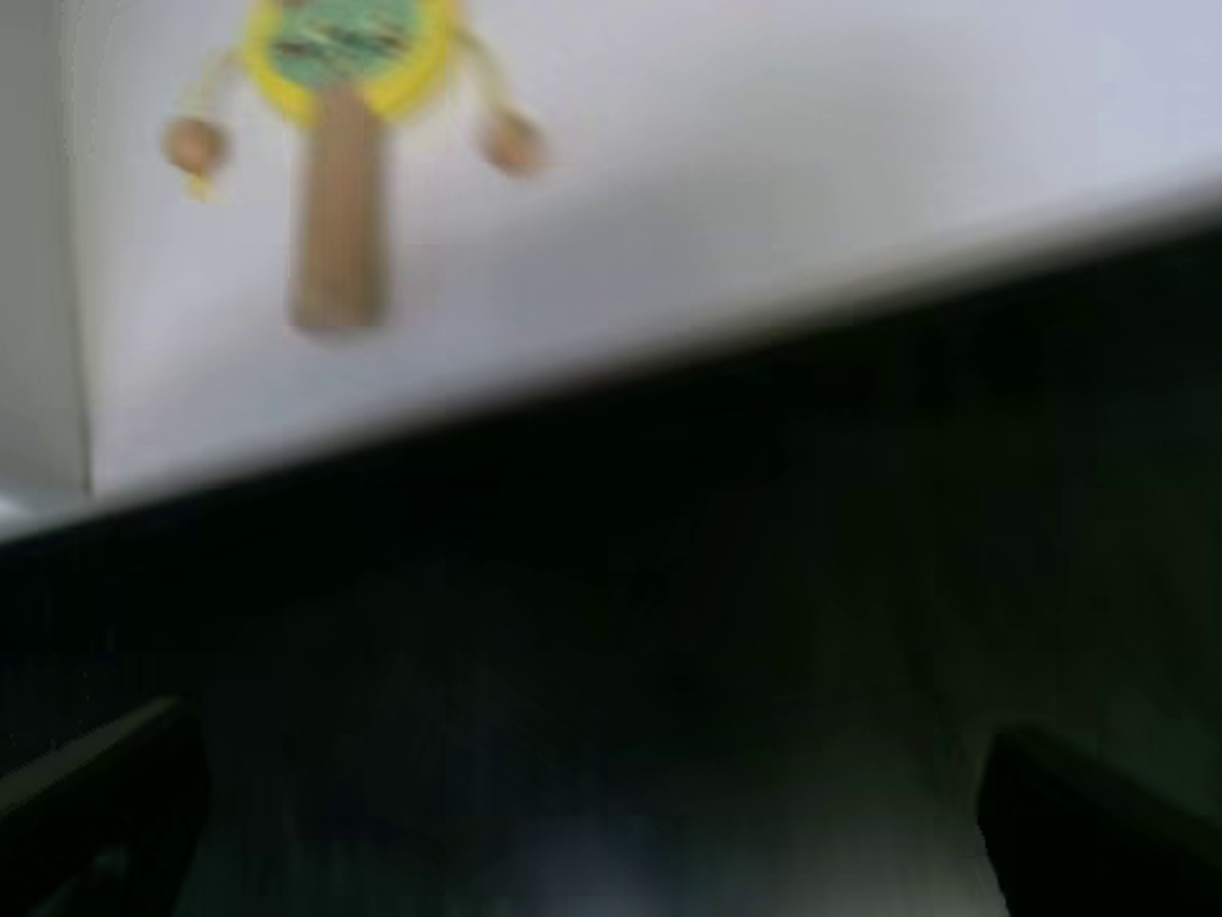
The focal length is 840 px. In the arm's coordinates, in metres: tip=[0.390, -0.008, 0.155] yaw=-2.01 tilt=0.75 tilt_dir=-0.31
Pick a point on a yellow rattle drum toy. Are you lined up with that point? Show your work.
Yellow rattle drum toy: pixel (337, 103)
Going straight down, the gripper lands at: (668, 699)
Gap right in the picture ≈ -0.073 m
Gap up in the picture ≈ 0.135 m
Picture right, in the arm's axes = (cos(yaw), sin(yaw)) = (cos(-2.01), sin(-2.01)) = (-0.425, -0.905)
Picture up, in the arm's axes = (-sin(yaw), cos(yaw)) = (0.905, -0.425)
Move = gap right × picture right + gap up × picture up = -0.073 × (-0.425, -0.905) + 0.135 × (0.905, -0.425) = (0.153, 0.009) m
Goal = tip + move = (0.390, -0.008) + (0.153, 0.009) = (0.543, 0.001) m
Length of the move = √(0.153² + 0.009²) = 0.153 m
Lined up (within 0.02 m)? 0.153 ≥ 0.02, so no
